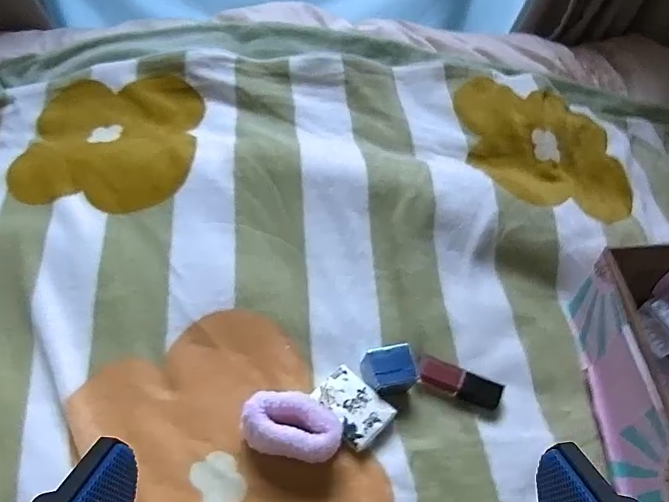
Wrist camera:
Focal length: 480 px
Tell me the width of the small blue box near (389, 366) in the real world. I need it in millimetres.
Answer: 48 millimetres.
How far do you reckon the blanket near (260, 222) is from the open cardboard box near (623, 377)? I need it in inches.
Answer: 15.6 inches.
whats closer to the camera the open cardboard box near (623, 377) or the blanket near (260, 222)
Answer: The open cardboard box.
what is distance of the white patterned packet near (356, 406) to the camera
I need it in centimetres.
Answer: 39.1 centimetres.
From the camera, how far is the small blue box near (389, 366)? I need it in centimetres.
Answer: 40.7 centimetres.
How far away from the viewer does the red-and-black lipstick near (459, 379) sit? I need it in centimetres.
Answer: 42.0 centimetres.
